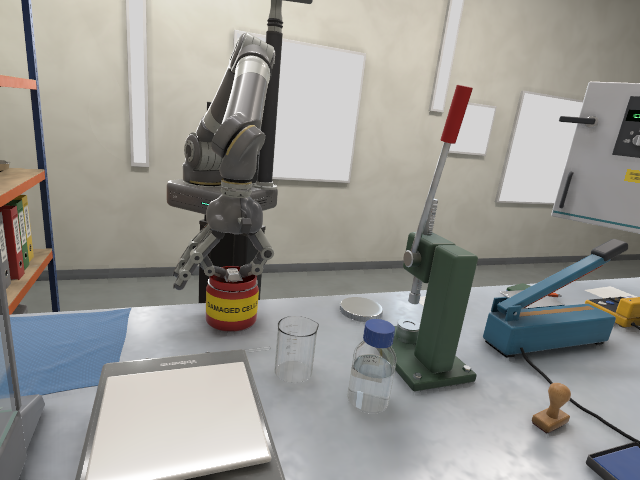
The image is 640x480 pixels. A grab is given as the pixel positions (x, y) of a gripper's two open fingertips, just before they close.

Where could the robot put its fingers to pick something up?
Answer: [[542, 391], [573, 411]]

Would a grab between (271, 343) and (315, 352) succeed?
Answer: Yes

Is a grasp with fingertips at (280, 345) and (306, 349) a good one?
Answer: No

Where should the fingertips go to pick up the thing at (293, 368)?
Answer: [[273, 348], [319, 350]]

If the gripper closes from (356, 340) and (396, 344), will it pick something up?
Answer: Yes

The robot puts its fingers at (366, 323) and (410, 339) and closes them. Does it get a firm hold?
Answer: No

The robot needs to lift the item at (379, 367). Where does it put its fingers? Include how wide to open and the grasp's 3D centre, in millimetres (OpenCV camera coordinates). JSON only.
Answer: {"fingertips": [[355, 341], [398, 350]], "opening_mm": 68, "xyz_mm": [90, 167, 631]}

